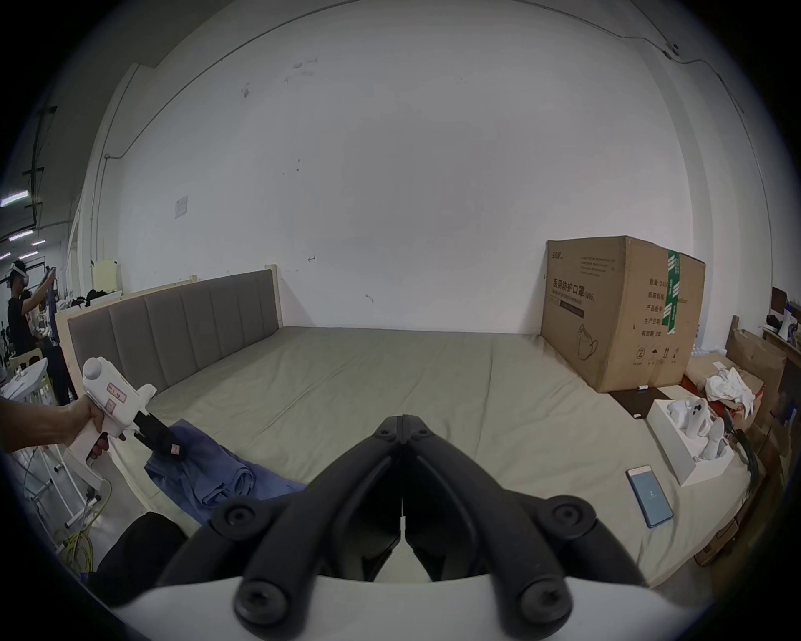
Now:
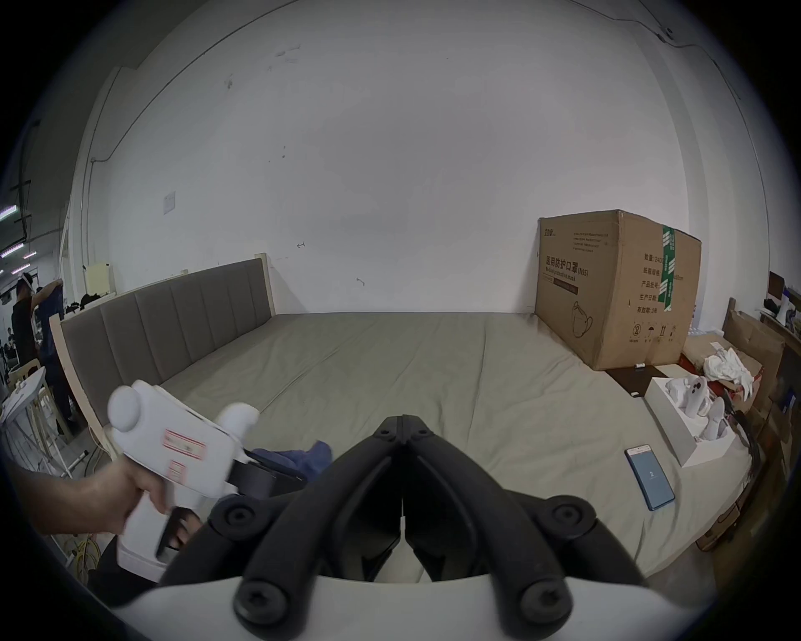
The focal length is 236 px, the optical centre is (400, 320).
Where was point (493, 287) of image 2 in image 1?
[500, 308]
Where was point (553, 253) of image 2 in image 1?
[560, 276]
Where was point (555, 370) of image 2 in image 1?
[560, 393]
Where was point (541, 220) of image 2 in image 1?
[549, 243]
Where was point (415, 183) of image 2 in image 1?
[427, 203]
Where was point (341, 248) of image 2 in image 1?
[351, 264]
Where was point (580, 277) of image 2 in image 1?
[586, 301]
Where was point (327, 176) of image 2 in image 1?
[341, 192]
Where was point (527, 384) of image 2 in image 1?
[533, 406]
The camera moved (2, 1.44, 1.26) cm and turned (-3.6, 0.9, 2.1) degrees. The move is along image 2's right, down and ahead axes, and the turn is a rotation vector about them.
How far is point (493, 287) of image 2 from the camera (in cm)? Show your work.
In image 1: (500, 308)
Lens distortion: small
Corrected for the turn = (500, 308) rotated by (3.6, -0.9, -2.1) degrees = (495, 290)
Parallax in y = 290 - 287 = 3 px, too small to triangulate
Estimated depth: about 114.2 cm
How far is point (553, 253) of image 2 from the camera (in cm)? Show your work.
In image 1: (560, 276)
Lens distortion: too large to triangulate
Estimated depth: about 88.9 cm
